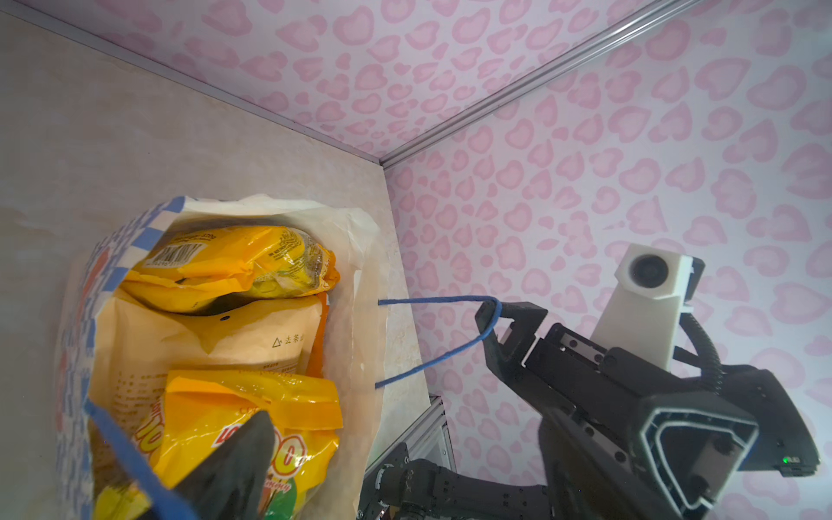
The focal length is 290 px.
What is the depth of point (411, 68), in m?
0.616
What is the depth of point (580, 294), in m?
0.712
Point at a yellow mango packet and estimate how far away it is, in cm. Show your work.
Location: (252, 261)
Endpoints: (222, 228), (232, 293)
Span in pixels = √((232 - 222)² + (293 - 228)²) = 66 px
Physical span ≈ 4.9 cm
Depth = focal length × physical span / span in pixels = 290 × 4.9 / 66 = 21.5 cm
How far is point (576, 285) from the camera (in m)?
0.718
